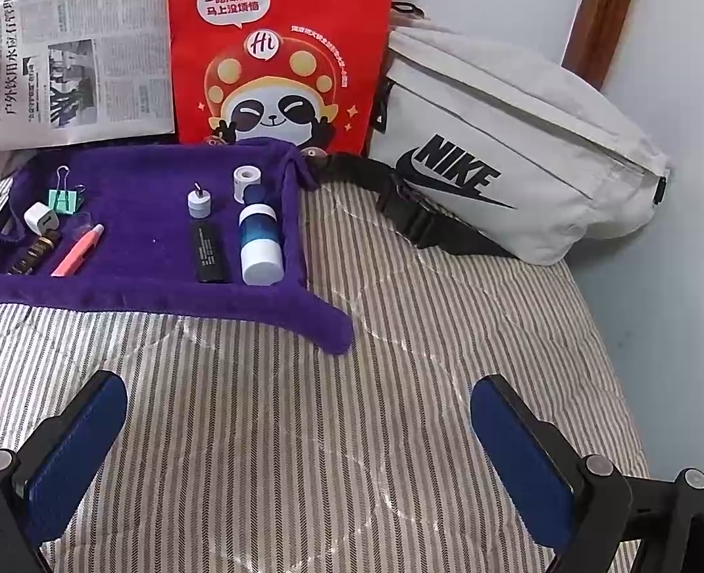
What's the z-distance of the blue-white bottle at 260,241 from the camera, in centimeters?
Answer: That's 33.8 centimeters.
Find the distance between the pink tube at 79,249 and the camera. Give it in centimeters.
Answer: About 32.4 centimeters.
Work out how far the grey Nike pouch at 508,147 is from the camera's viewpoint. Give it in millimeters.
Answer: Somewhere near 365 millimeters.
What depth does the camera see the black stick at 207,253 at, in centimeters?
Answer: Depth: 35.0 centimeters.
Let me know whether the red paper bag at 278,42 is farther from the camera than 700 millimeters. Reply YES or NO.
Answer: NO
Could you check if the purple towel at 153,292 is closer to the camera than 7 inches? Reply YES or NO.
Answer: NO
